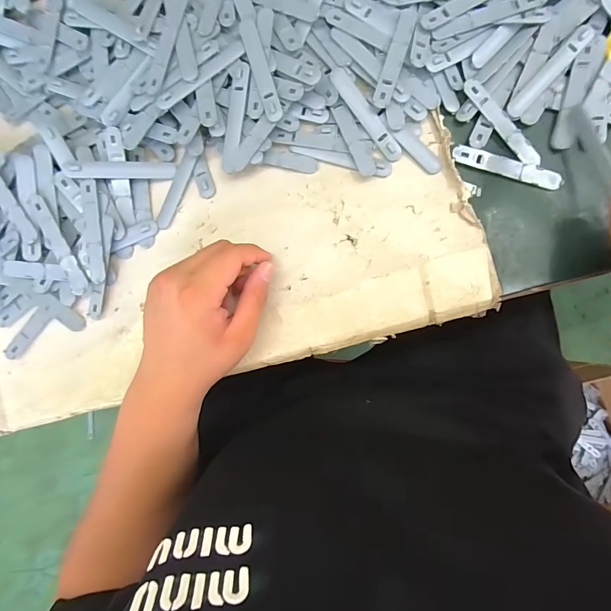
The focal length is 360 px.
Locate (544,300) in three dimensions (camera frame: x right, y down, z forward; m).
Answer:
(0.296, -0.006, 0.443)

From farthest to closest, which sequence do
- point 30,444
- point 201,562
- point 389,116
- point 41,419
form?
point 30,444 > point 41,419 > point 389,116 > point 201,562

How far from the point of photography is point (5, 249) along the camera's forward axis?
32.2 cm

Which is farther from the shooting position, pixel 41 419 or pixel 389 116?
pixel 41 419

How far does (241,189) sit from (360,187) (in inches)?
4.33

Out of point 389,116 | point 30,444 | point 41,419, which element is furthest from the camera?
point 30,444

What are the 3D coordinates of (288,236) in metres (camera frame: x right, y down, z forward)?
(-0.016, -0.064, 0.330)

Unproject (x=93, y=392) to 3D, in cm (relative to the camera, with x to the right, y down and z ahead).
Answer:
(-19.9, 8.2, 33.6)

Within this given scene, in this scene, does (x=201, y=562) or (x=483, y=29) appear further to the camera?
(x=483, y=29)

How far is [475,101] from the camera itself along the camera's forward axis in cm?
31.3

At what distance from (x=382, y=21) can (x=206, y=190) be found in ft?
0.71

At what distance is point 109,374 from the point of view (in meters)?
0.34

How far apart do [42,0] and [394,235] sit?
0.40m

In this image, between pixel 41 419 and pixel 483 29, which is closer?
pixel 483 29

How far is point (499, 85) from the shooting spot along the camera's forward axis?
1.030ft

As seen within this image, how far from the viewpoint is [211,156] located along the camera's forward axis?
331 millimetres

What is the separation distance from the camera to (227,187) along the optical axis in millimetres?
334

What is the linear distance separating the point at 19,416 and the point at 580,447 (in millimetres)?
1082

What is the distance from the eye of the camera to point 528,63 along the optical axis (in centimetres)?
31.2

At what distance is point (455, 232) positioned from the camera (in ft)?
1.03

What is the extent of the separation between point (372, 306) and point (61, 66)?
0.36 meters

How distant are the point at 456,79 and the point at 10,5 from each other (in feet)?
1.37

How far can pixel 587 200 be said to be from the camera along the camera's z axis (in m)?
0.31
